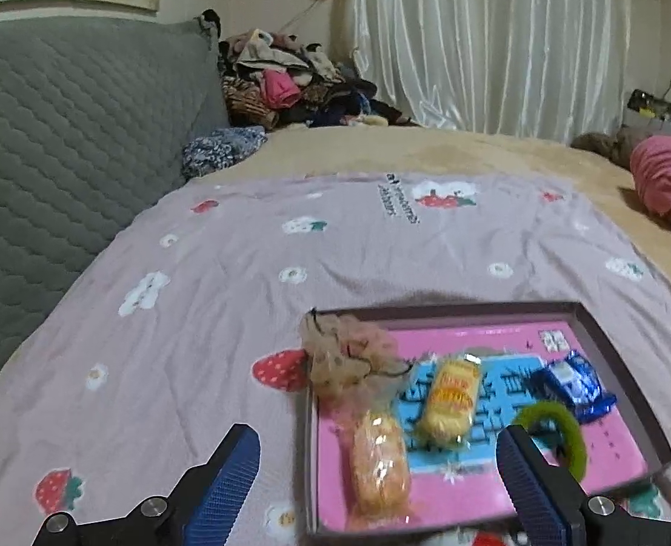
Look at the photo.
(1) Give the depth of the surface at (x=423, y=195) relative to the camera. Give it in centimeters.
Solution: Estimated at 71.5 centimeters.
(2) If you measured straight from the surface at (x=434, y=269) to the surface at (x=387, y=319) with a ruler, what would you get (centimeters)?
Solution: Best guess: 12.4 centimeters.
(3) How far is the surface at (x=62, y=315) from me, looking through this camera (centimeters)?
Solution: I'd estimate 43.7 centimeters.
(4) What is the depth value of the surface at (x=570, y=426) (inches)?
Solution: Its depth is about 9.4 inches.
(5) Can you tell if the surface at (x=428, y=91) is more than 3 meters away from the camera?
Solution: no
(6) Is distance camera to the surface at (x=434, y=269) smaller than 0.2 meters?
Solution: no
